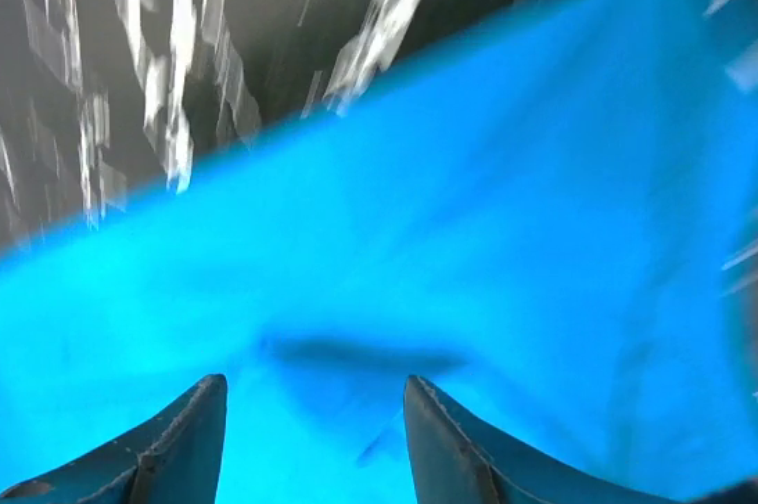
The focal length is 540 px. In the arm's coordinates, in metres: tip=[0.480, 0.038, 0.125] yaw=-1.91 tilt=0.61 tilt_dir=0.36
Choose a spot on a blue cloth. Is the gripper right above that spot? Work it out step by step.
Blue cloth: pixel (513, 229)
Going straight down, the gripper lands at: (418, 266)
Error right in the image ~ 0.038 m
Error up in the image ~ 0.022 m
Image right, in the arm's axes = (cos(yaw), sin(yaw)) = (cos(-1.91), sin(-1.91)) = (-0.333, -0.943)
Image up, in the arm's axes = (-sin(yaw), cos(yaw)) = (0.943, -0.333)
Move = error right * image right + error up * image up = 0.038 * (-0.333, -0.943) + 0.022 * (0.943, -0.333) = (0.008, -0.043) m
Target = tip + move = (0.480, 0.038) + (0.008, -0.043) = (0.488, -0.005) m
Length of the move = sqrt(0.008**2 + (-0.043)**2) = 0.044 m
Lined up (within 0.02 m)? 0.044 >= 0.02, so no
